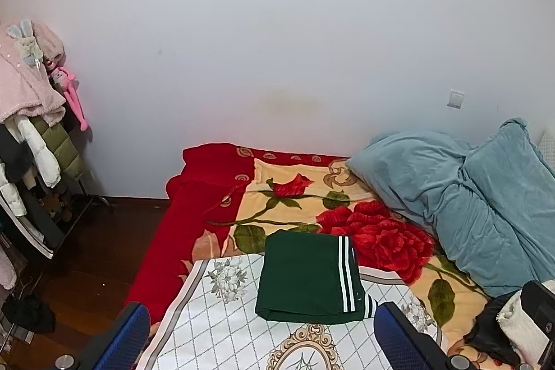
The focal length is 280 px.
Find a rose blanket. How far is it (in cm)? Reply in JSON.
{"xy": [304, 205], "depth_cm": 115.6}
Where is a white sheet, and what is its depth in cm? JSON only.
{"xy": [213, 368], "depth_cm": 67.3}
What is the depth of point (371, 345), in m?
0.729
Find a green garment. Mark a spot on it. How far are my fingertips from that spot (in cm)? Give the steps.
Where the fingertips would meet: at (262, 290), depth: about 13.1 cm
Green garment: at (306, 278), depth: about 83.7 cm
Forward = object depth - fingertip depth = 83.7 - 13.1 = 70.6 cm
Right of the fingertips: about 13.7 cm
Down from the fingertips: about 15.2 cm
Total distance = sqrt(forward^2 + right^2 + down^2) = sqrt(70.6^2 + 13.7^2 + 15.2^2) = 73.5 cm
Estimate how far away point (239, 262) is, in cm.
95.6
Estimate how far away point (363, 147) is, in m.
1.342
